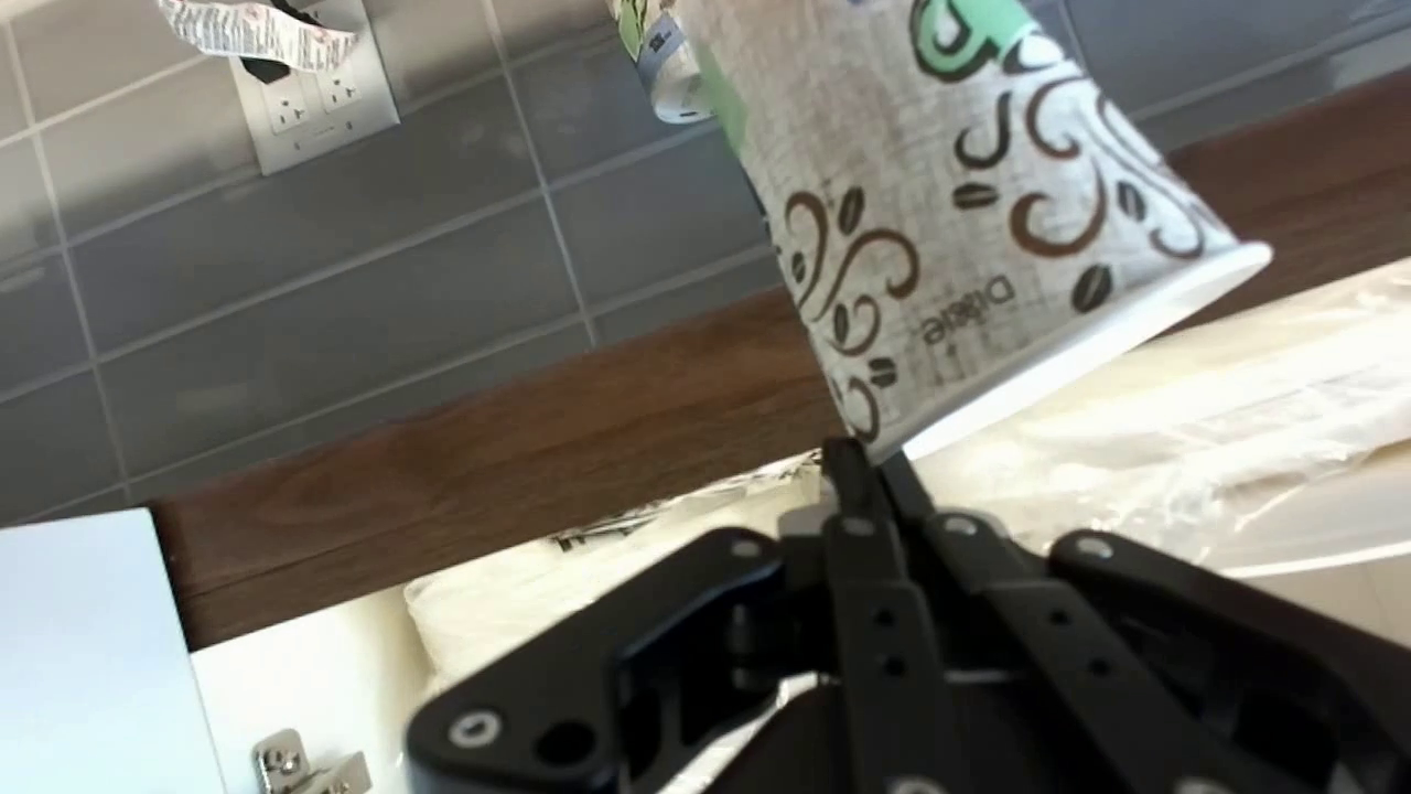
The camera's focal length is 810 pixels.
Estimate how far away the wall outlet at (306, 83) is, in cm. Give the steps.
Physical size ≈ 12.2 cm
Edge pixels: (242, 105), (381, 58)
Apparent size = √((381 - 242)² + (105 - 58)²) = 147 px
Depth = focal length × physical size / apparent size = 810 × 12.2 / 147 = 67.2 cm
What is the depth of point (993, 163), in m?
0.13
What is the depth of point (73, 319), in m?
0.66
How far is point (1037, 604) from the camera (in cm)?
9.9
